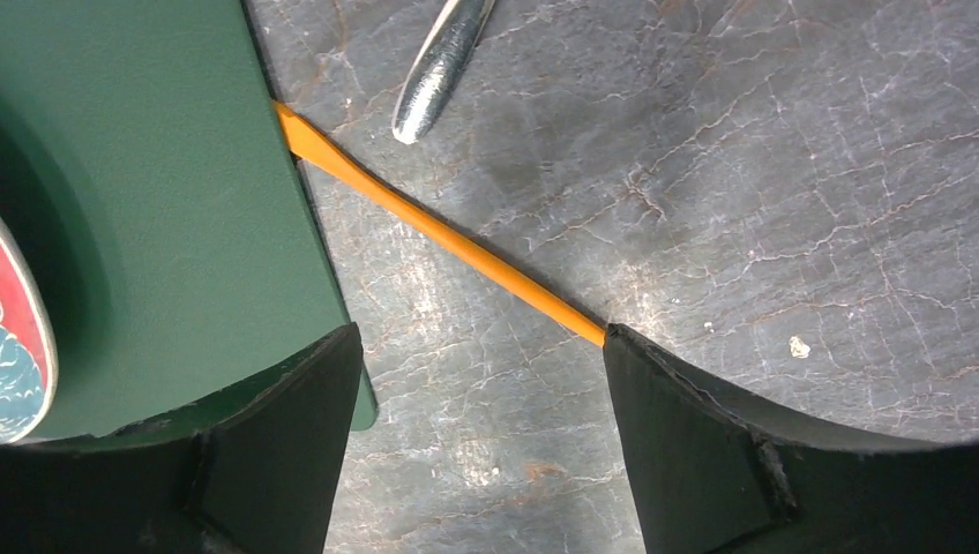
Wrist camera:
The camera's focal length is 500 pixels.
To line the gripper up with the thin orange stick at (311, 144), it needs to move 6.5cm left.
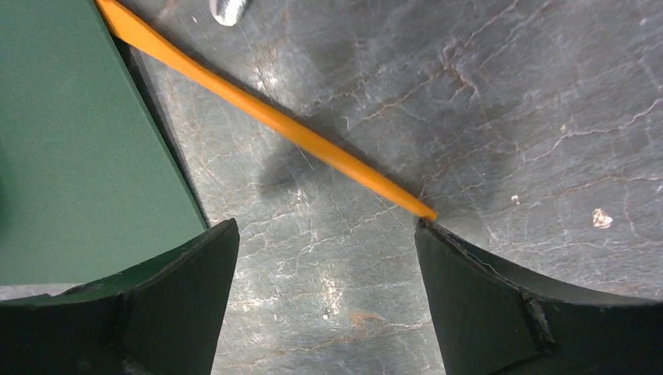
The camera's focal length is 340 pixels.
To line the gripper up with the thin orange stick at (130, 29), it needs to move 7.8cm left.
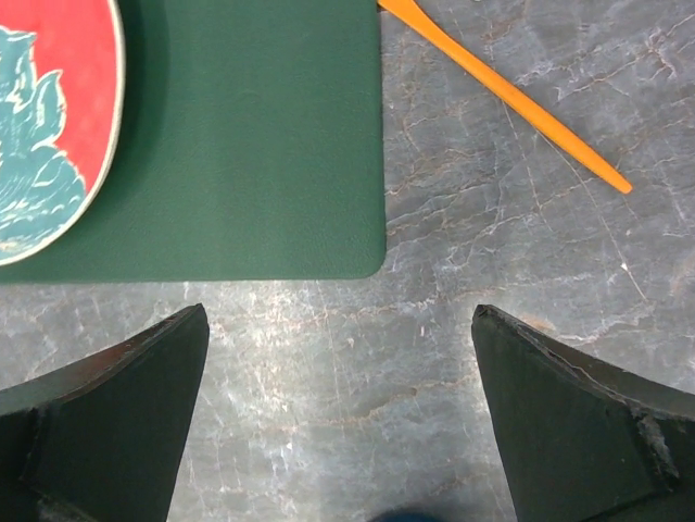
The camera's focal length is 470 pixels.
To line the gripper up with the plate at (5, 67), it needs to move 18.6cm left.
